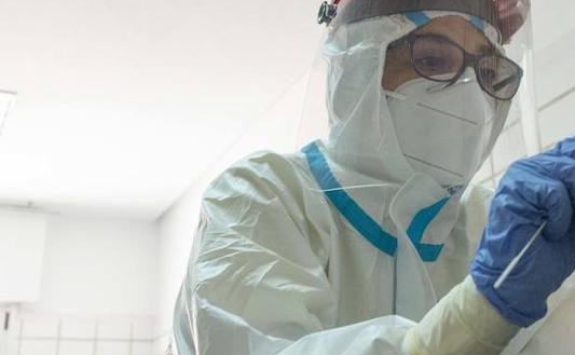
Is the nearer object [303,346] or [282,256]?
[303,346]

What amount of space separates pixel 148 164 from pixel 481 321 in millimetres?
3810

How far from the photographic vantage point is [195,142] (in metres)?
4.20

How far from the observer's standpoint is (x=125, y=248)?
546 cm

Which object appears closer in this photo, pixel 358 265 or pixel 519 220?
pixel 519 220

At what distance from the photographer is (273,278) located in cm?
102

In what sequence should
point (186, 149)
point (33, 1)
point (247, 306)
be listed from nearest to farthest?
point (247, 306) < point (33, 1) < point (186, 149)

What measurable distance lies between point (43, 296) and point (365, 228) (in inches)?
170

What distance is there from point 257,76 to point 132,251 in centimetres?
234

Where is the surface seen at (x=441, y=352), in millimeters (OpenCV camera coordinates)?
(153, 174, 827)

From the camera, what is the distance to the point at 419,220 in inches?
47.6

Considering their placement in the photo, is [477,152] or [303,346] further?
[477,152]

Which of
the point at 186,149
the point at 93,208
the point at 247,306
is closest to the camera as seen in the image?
the point at 247,306

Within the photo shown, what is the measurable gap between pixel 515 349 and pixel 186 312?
1.62 ft

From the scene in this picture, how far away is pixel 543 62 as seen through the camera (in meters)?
1.99

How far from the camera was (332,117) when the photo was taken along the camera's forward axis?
4.33 feet

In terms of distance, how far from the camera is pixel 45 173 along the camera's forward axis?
462 cm

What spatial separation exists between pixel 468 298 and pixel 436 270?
427mm

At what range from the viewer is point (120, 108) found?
380 cm

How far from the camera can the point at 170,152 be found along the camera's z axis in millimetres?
4333

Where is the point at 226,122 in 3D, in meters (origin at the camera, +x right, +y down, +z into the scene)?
(-0.27, -0.25, 3.94)

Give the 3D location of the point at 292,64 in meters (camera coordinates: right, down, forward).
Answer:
(0.03, -0.45, 3.37)

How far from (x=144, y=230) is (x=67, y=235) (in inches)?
18.3
